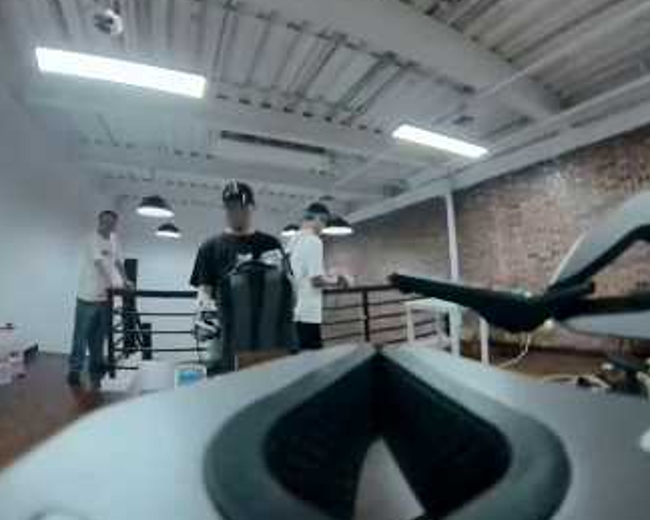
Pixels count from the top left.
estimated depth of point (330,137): 326.6cm
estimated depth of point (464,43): 173.7cm
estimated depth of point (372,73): 234.2cm
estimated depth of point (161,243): 520.0cm
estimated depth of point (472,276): 399.3cm
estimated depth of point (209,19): 170.0cm
